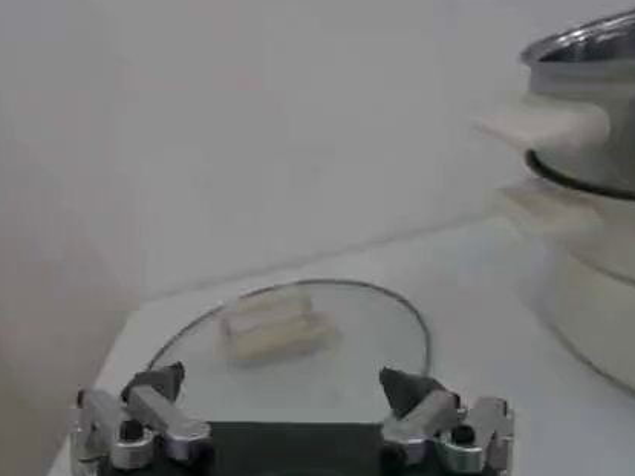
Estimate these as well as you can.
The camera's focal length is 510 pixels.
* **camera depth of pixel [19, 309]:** 67.6 cm
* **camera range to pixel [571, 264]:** 37.4 cm
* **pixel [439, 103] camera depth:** 60.4 cm
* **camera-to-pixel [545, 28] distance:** 58.3 cm
